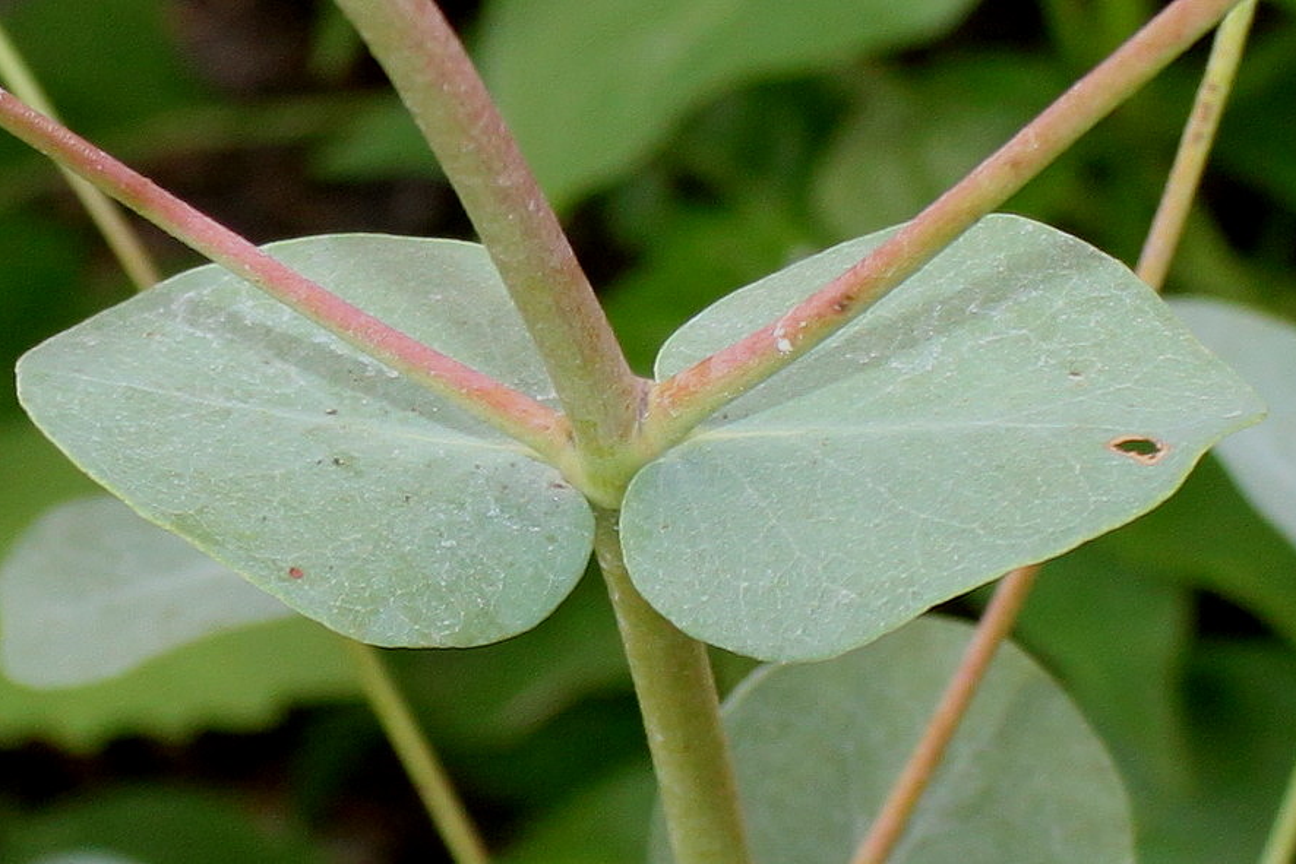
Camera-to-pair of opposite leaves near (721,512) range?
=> 5.5 inches.
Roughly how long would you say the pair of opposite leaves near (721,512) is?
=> Approximately 2.8 inches.
